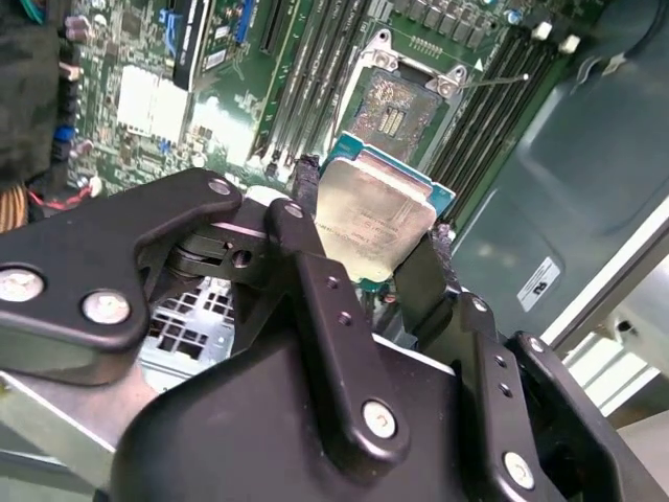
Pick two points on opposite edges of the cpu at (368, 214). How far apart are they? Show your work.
Physical size: about 4.2 cm
Endpoints: (318, 184), (417, 244)
Apparent size = sqrt((417 - 318)^2 + (244 - 184)^2) = 116 px
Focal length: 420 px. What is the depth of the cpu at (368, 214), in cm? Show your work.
Distance = focal length * physical size / apparent size = 420 * 4.2 / 116 = 15.2 cm
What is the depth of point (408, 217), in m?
0.14
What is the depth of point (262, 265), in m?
0.11
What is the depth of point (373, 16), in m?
0.26
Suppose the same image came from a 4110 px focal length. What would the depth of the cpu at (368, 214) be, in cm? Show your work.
Distance = focal length * physical size / apparent size = 4110 * 4.2 / 116 = 148.8 cm
